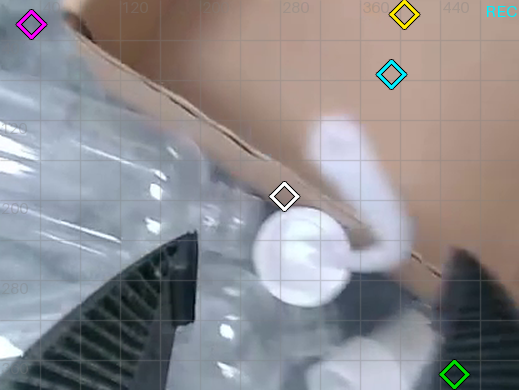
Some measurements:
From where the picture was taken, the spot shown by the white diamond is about 16.3cm away.
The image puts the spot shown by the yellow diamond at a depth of 19.3cm.
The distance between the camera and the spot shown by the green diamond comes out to 9.3cm.
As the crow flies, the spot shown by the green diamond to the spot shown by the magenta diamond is 15.7cm.
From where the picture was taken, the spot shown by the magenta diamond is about 17.6cm away.
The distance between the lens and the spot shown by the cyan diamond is 19.0cm.
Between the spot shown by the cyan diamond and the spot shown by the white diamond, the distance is 6.2cm.
